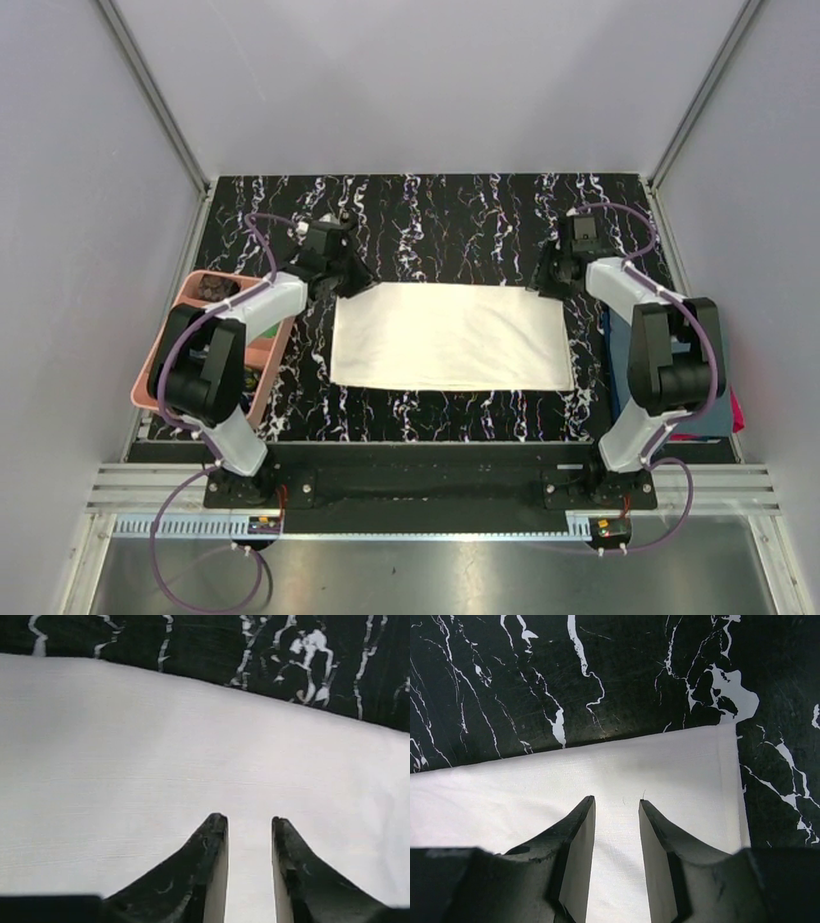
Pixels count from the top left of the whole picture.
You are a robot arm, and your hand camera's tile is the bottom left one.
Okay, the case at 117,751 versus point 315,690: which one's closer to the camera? The case at 117,751
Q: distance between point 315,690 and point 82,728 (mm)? 130 millimeters
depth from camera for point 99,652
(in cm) 19 centimeters
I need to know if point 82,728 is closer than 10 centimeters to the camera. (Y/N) N
